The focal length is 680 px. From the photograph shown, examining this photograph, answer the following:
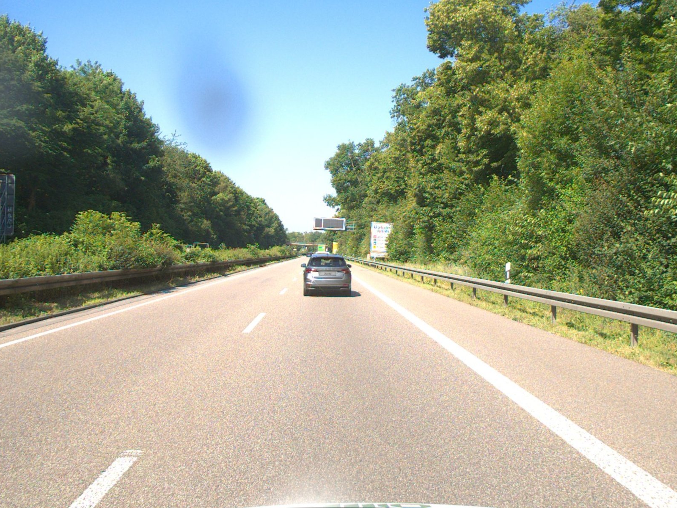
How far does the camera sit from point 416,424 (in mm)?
6159

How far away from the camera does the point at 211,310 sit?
1817cm

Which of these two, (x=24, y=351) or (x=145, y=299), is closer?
(x=24, y=351)

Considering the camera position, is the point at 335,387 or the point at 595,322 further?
the point at 595,322

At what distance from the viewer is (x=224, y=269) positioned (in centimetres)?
4847

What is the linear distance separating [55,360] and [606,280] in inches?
512

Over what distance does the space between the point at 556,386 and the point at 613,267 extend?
9279 mm

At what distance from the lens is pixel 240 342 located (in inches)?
465

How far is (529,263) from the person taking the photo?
24.5m

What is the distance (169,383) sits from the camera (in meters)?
8.00

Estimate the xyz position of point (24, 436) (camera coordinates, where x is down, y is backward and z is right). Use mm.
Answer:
(1438, -5660, -2597)

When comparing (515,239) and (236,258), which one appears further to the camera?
(236,258)

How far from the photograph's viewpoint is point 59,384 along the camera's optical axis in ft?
25.9

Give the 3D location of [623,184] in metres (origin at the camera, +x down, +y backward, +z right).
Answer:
(-1.60, -16.38, 6.85)

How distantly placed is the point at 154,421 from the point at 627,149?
1290 cm

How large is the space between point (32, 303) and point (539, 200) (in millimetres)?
17898

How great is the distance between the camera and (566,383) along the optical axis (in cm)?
828

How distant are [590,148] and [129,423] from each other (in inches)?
648

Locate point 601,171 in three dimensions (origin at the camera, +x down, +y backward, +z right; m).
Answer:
(-2.16, -18.70, 7.22)

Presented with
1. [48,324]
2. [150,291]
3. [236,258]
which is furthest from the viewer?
[236,258]

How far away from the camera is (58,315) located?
1567 centimetres

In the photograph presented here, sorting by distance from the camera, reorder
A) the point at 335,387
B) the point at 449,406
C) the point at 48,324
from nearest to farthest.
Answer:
the point at 449,406
the point at 335,387
the point at 48,324

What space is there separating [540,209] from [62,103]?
162 ft
